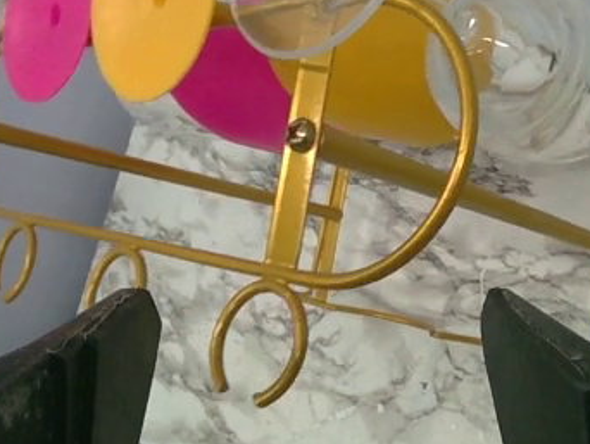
Camera-to-point (225,71) range? -> Somewhere near 13.6 inches.
Work out how far point (354,303) is from point (225,71). -> Approximately 11.6 inches.
For this image, determine the depth of point (221,82). -> It's 13.7 inches away.
Which sits closer to the camera, point (533,66) or point (85,116), in this frame? -> Point (533,66) is nearer.
Which lies at the greater depth: point (354,303) or point (378,94)? -> Point (354,303) is the more distant one.
camera to point (282,336) distance pls -> Somewhere near 25.2 inches.
